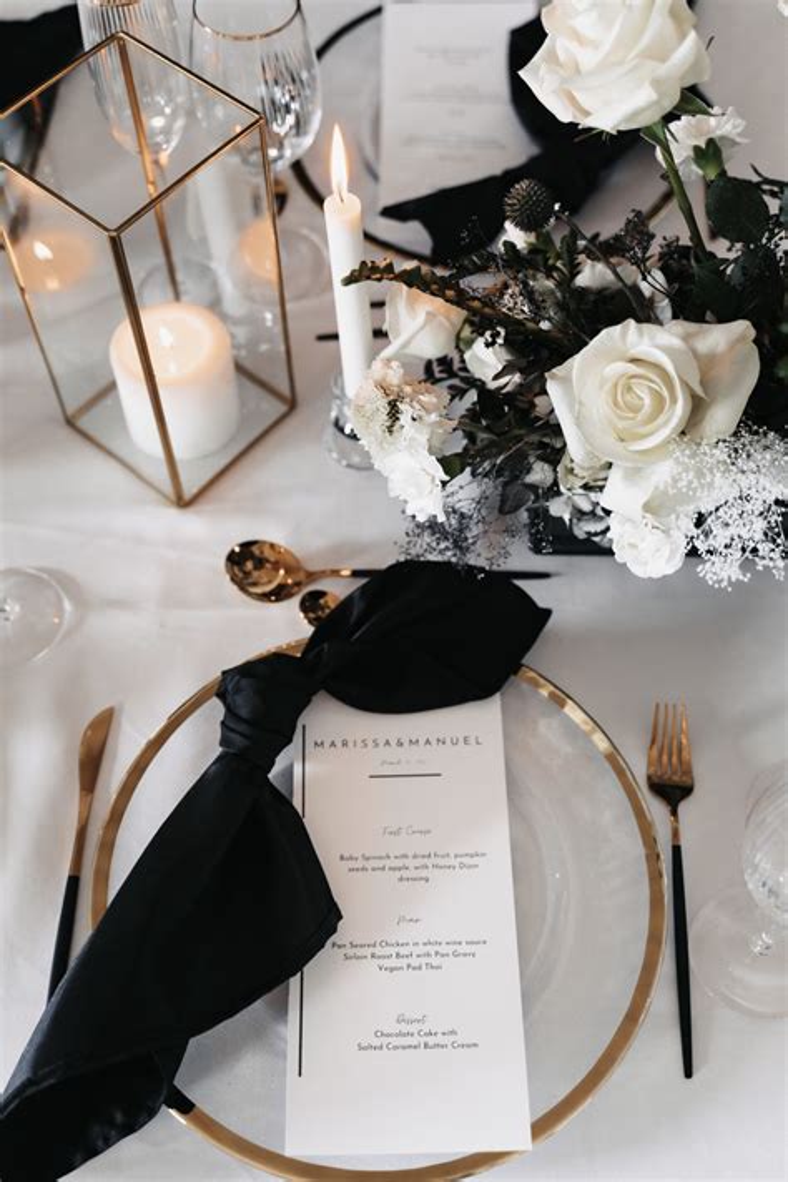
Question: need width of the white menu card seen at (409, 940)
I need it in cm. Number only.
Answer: 11.9

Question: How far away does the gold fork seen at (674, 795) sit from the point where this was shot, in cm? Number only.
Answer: 100.5

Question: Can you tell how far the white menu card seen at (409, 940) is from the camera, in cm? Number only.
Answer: 94.8

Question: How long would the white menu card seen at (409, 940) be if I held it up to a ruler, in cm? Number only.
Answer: 23.0

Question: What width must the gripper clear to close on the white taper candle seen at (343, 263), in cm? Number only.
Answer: 1.9

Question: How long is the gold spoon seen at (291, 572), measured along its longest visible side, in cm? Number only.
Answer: 19.6

